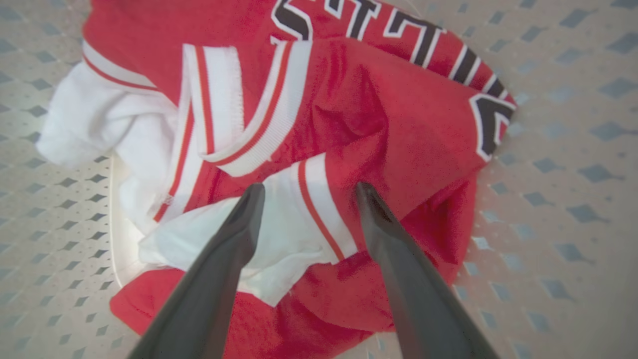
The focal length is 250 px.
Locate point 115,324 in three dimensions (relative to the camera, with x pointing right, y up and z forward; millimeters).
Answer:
(-129, -96, 147)

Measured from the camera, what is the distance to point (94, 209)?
0.15 metres

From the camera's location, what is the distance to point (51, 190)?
0.418 feet

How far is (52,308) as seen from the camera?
0.415 ft

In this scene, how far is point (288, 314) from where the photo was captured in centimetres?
14.0

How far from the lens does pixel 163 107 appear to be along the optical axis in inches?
5.63

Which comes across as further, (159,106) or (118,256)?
(118,256)

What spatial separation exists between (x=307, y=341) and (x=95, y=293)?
0.14 meters

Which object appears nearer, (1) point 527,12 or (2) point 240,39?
(1) point 527,12

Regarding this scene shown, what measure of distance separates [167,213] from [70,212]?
0.205 ft

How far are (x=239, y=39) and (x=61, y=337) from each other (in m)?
0.19

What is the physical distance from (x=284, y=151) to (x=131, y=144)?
0.10 metres

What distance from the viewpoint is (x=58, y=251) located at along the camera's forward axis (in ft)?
0.44

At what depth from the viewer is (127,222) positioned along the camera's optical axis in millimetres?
168

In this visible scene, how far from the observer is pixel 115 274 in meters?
0.17

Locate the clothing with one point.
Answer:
[398,125]

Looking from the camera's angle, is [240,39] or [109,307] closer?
[240,39]

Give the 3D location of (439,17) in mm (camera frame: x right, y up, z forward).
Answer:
(60, 78, 119)
